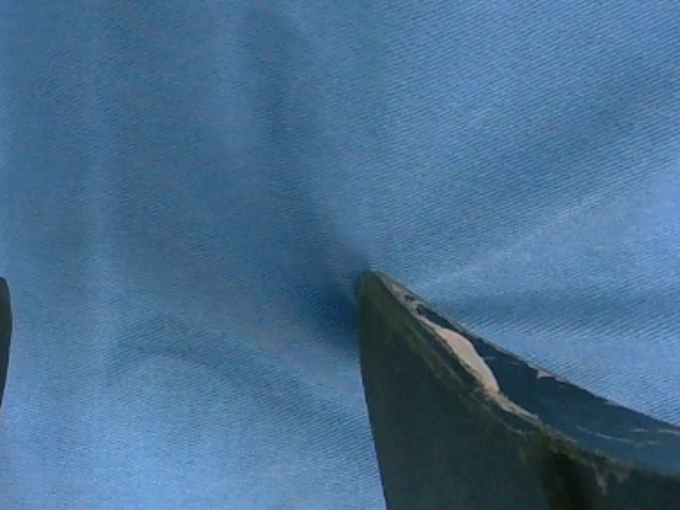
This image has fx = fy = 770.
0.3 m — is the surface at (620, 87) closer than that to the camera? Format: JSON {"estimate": true}
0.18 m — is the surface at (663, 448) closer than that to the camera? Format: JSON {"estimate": true}
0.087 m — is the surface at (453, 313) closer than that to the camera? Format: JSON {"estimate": false}
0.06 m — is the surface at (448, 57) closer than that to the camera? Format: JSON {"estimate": false}
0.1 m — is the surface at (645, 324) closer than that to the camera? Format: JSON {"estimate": false}
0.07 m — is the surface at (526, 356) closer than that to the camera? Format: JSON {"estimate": false}
